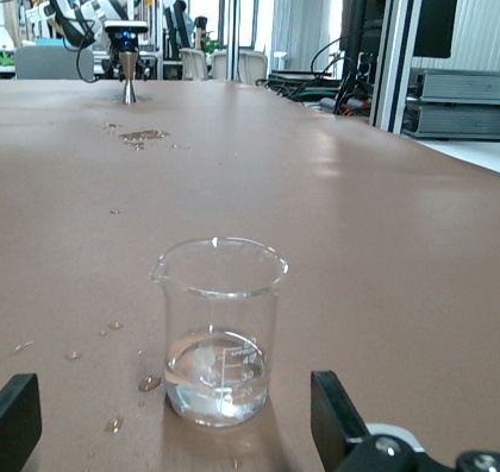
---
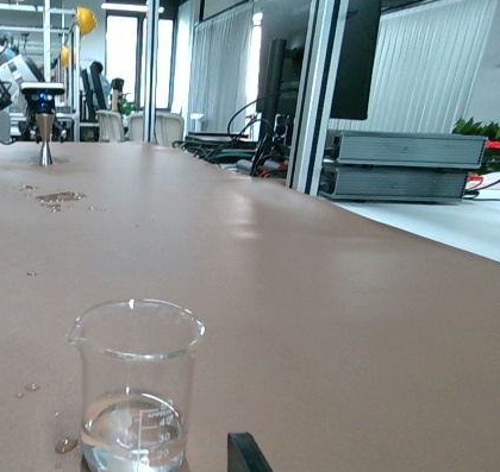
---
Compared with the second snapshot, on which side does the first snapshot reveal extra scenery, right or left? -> Left
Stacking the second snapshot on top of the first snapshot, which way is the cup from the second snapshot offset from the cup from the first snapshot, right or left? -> Left
